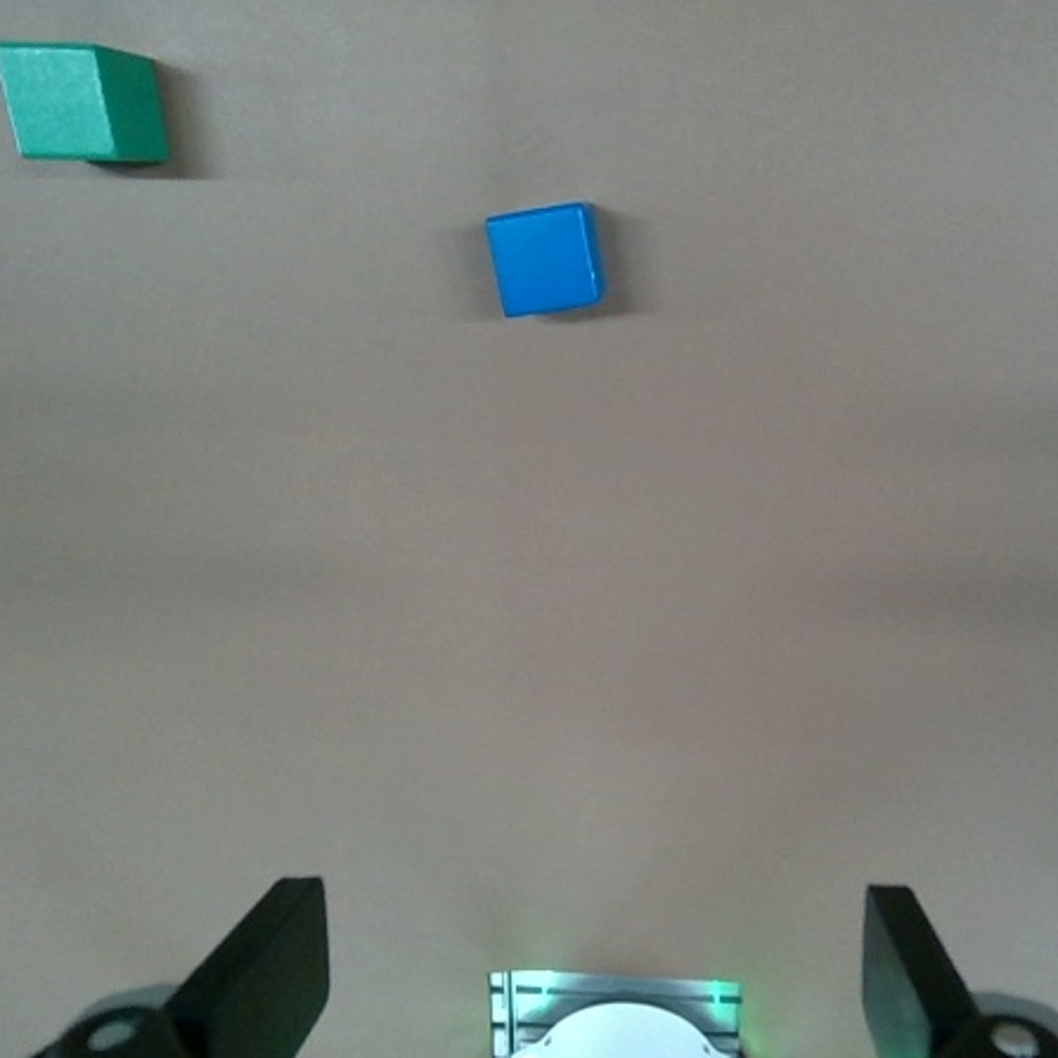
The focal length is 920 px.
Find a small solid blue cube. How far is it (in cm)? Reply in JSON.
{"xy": [547, 259], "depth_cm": 45.9}
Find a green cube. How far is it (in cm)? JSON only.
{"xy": [84, 100], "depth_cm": 43.3}
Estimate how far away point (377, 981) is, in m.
0.705
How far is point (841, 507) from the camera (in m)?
0.552
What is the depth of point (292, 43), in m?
0.466
